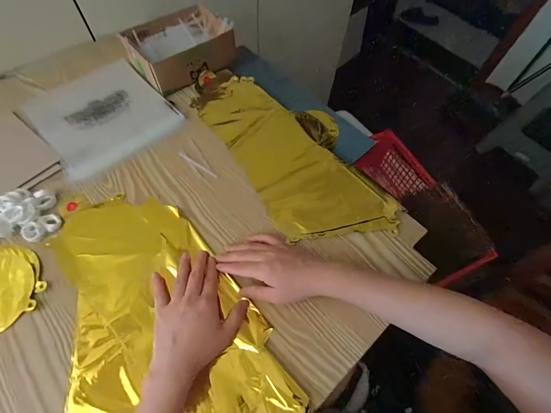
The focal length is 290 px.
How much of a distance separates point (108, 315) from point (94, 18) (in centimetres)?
64.3

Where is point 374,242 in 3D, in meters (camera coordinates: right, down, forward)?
(0.147, 0.053, 0.438)

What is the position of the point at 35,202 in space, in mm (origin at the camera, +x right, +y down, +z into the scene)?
(-356, -6, 435)

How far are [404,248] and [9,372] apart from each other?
524 millimetres

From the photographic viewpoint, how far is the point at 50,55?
65.1cm

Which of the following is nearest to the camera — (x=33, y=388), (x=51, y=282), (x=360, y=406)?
(x=33, y=388)

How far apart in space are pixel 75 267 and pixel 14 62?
0.54m

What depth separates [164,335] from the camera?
32.7cm

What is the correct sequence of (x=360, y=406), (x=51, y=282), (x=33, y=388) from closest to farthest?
(x=33, y=388) → (x=51, y=282) → (x=360, y=406)

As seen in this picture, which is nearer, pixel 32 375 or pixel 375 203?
pixel 32 375

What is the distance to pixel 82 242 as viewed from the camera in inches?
16.63

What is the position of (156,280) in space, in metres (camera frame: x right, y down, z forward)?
(-0.156, 0.097, 0.385)

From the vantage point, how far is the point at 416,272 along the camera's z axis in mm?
410

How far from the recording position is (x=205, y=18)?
0.63 meters

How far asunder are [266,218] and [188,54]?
36.7 cm

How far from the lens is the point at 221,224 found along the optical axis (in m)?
0.45

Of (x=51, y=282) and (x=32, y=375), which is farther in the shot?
(x=51, y=282)

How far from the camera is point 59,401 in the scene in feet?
1.07

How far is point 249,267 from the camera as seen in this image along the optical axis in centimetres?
37.6

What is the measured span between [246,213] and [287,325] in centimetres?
17.2

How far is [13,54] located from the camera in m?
0.62

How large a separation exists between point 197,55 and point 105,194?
320mm
